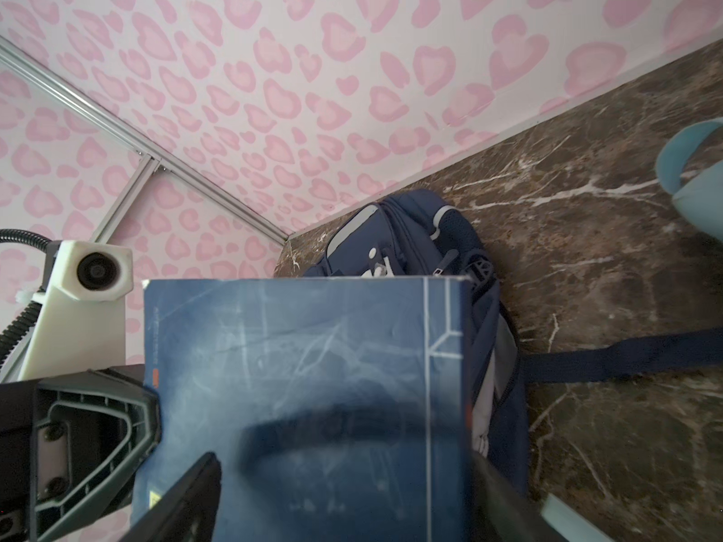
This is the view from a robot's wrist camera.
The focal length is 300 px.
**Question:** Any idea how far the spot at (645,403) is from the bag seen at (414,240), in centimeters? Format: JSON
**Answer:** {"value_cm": 24.2}

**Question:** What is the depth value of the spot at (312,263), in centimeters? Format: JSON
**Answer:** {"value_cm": 71.5}

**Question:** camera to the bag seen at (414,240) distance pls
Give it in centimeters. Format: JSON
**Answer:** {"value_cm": 38.9}

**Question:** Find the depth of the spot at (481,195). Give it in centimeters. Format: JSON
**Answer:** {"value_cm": 43.2}

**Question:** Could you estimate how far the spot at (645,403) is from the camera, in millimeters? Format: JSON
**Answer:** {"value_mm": 232}

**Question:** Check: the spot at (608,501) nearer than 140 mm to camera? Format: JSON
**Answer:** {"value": false}

